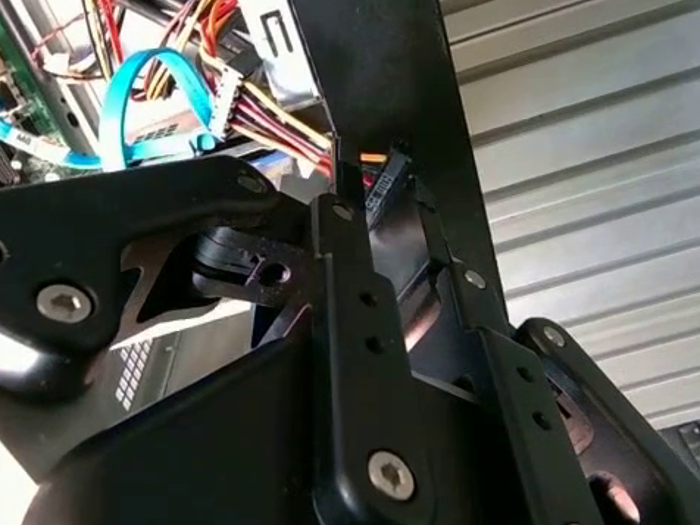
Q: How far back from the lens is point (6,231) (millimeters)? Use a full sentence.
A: From where the picture was taken, point (6,231) is about 75 millimeters away.
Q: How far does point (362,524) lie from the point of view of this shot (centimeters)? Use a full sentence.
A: Point (362,524) appears at a camera distance of 6.3 centimeters.
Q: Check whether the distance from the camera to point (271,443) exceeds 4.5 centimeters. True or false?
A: true
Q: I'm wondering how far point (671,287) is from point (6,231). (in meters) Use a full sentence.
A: The distance from point (6,231) to point (671,287) is 0.441 meters.
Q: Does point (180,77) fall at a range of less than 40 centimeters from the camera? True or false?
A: true
